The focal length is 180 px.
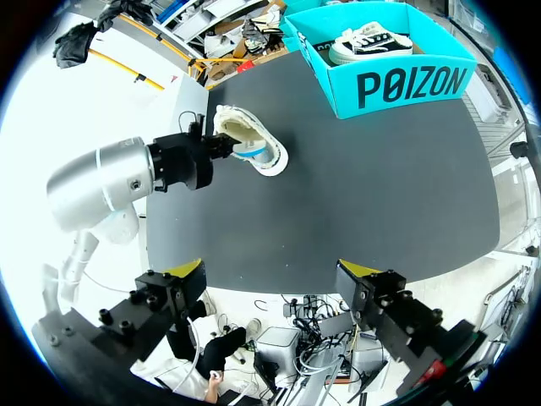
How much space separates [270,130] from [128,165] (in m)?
0.326

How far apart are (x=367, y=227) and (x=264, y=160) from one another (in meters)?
0.239

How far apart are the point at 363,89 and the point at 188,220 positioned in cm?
55.6

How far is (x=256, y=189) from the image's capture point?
408 mm

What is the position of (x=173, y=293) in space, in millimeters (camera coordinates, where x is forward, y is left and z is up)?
(67, 46, -43)

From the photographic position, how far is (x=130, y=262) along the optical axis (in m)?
0.838

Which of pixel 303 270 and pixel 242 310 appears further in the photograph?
pixel 242 310

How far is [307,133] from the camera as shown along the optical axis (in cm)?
37.1

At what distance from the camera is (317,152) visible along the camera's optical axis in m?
0.357

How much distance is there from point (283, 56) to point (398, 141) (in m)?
0.438

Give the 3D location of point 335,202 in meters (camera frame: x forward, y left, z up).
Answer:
(0.330, -0.122, -0.002)

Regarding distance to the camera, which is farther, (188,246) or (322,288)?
(188,246)

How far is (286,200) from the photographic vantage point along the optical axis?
37.3 cm

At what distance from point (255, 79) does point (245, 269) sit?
0.545m

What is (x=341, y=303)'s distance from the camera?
0.857m

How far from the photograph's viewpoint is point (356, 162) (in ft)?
1.049

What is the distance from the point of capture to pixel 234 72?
64.66 inches

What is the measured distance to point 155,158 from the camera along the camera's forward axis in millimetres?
216

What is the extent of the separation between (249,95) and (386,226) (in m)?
0.493

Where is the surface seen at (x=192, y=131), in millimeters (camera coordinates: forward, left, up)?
(267, 136, 120)

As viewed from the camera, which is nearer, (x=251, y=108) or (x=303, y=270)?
(x=303, y=270)

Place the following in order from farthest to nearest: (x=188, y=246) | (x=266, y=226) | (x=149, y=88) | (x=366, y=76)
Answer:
(x=149, y=88) → (x=188, y=246) → (x=266, y=226) → (x=366, y=76)

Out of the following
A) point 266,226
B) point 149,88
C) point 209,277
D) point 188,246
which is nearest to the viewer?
point 266,226
